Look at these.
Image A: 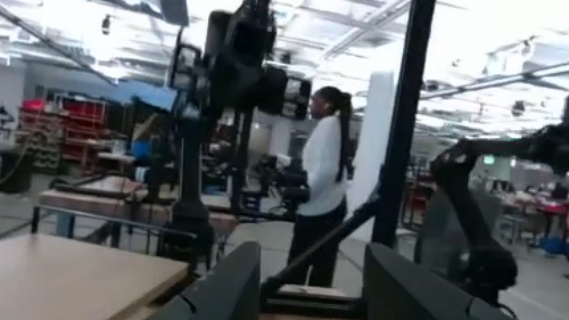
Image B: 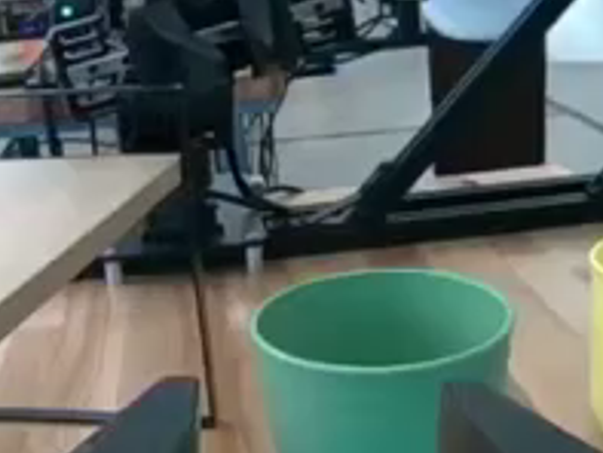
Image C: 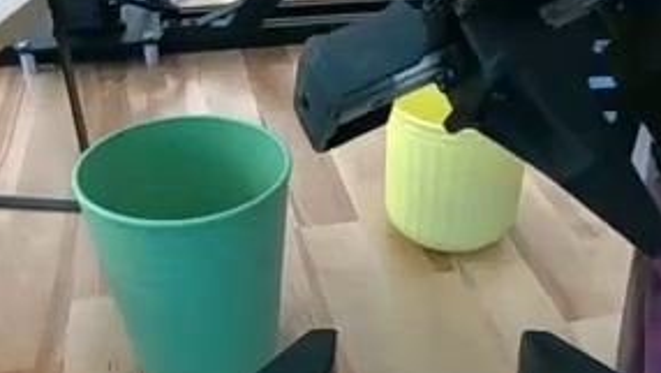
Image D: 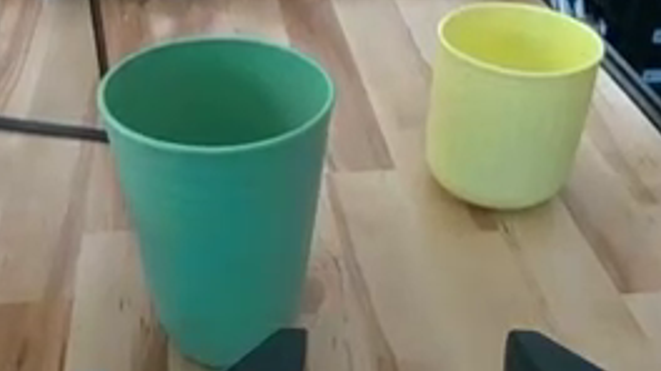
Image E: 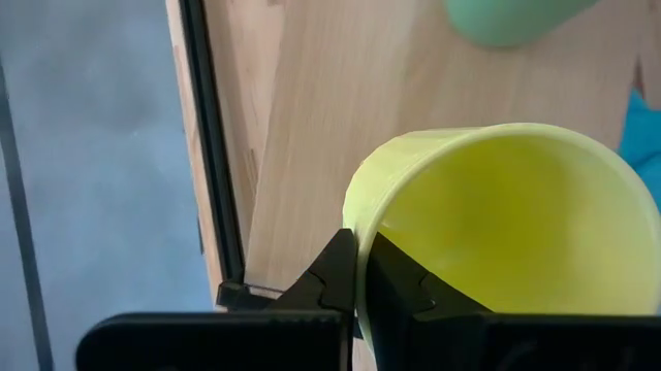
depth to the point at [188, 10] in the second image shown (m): 0.6
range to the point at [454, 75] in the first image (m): 5.0
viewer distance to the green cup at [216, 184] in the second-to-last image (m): 0.3
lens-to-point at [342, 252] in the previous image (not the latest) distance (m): 0.4
